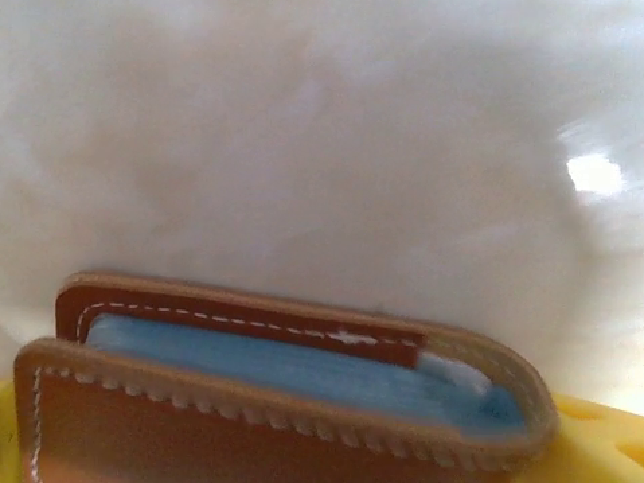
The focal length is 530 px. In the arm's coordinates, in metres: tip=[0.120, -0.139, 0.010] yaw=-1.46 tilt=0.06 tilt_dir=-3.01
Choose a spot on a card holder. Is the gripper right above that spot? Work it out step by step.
Card holder: pixel (280, 428)
Spot straight below the gripper: (261, 408)
Offset right in the image ~ 0.003 m
Offset up in the image ~ 0.016 m (measured in the arm's xy plane; from this camera angle, the point appears below the landing spot)
Image right, in the arm's axes = (cos(yaw), sin(yaw)) = (cos(-1.46), sin(-1.46)) = (0.111, -0.994)
Image up, in the arm's axes = (-sin(yaw), cos(yaw)) = (0.994, 0.111)
Move = offset right * image right + offset up * image up = 0.003 * (0.111, -0.994) + 0.016 * (0.994, 0.111) = (0.016, -0.001) m
New position = tip + move = (0.120, -0.139) + (0.016, -0.001) = (0.136, -0.140) m
Length of the move = sqrt(0.016**2 + (-0.001)**2) = 0.016 m
Lined up (within 0.02 m)? 0.016 < 0.02, so yes
